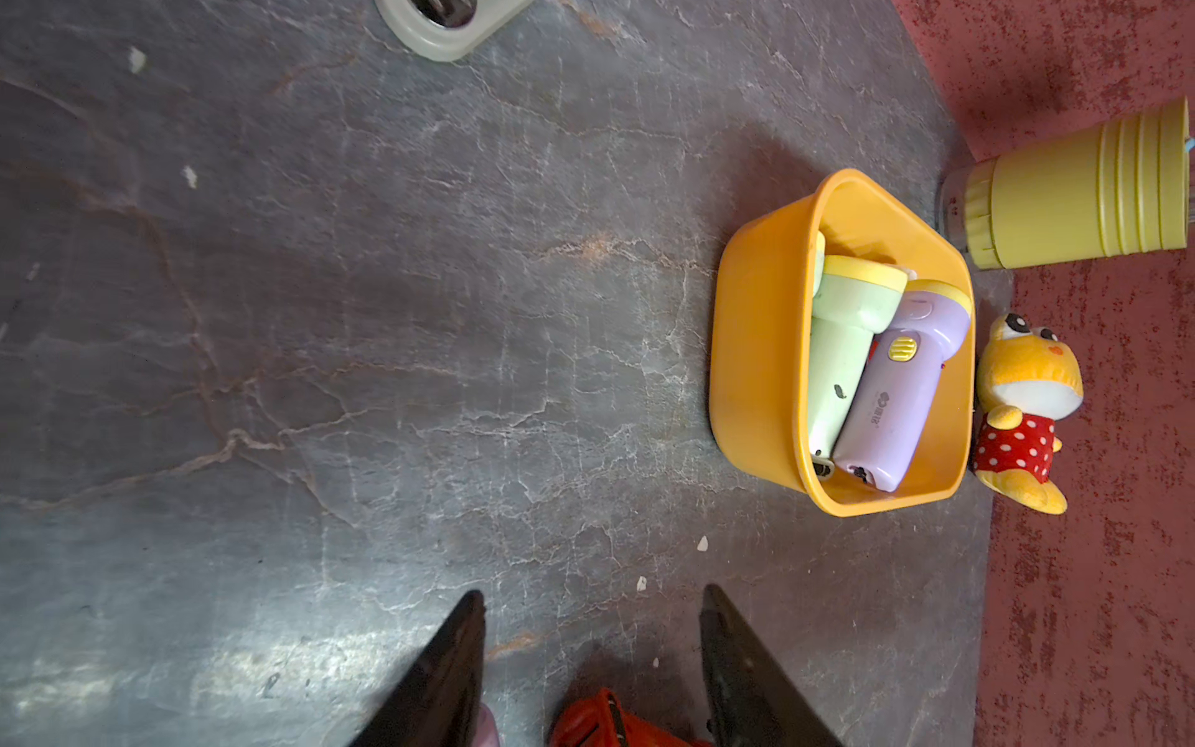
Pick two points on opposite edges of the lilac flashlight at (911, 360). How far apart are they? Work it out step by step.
True span ≈ 12.2 cm
Edge pixels: (860, 478), (946, 283)
Span in the image = √((946 − 860)² + (478 − 283)²) = 213 px
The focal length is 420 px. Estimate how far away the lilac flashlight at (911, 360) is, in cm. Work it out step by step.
Distance = focal length × true span / span in the image = 420 × 12.2 / 213 = 24.1 cm
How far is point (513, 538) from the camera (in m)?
0.179
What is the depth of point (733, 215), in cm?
26.0
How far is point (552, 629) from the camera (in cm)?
19.0
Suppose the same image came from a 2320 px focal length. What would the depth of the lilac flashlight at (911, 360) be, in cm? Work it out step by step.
Distance = focal length × true span / span in the image = 2320 × 12.2 / 213 = 132.9 cm
